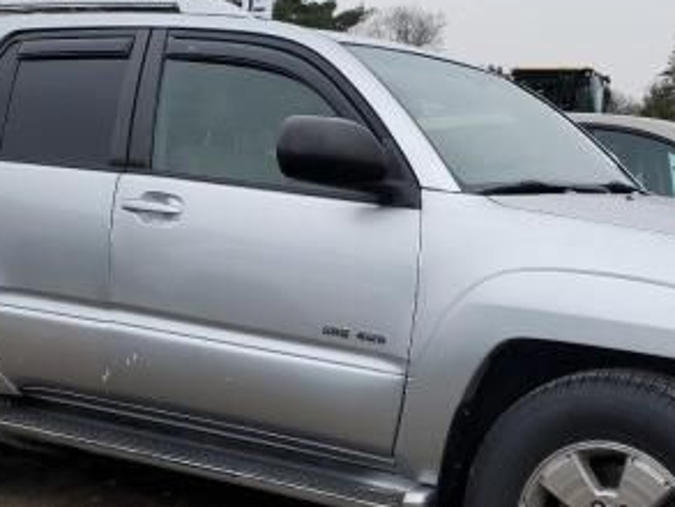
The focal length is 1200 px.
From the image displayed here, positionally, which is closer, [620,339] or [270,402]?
[620,339]

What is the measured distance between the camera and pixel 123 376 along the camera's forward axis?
12.7 feet

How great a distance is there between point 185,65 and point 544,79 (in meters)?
18.6

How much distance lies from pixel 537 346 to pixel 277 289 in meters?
0.79

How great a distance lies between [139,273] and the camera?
12.5 feet

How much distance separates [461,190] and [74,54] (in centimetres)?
163

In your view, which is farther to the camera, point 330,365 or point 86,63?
point 86,63

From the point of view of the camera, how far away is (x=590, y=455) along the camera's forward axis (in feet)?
9.90

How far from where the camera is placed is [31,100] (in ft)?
14.2

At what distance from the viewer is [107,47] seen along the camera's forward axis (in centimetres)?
422

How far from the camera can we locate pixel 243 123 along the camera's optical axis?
3.83 meters

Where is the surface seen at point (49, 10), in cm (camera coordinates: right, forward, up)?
(-106, 458, 89)

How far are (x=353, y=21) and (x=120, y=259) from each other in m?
27.8

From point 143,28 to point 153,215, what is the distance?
0.74 meters

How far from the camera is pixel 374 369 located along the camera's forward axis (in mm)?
3350

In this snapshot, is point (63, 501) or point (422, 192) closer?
point (422, 192)

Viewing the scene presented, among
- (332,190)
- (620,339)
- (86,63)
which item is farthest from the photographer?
(86,63)

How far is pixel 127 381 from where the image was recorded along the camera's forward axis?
3872mm

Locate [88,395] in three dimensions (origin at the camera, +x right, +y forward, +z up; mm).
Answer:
(-826, 4038, -474)

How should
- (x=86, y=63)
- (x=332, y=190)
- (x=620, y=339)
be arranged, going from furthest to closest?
(x=86, y=63) → (x=332, y=190) → (x=620, y=339)

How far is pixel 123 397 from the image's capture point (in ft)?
12.9

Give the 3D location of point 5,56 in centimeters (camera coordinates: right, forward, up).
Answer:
(-119, 447, 70)

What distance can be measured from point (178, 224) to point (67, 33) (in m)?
1.02
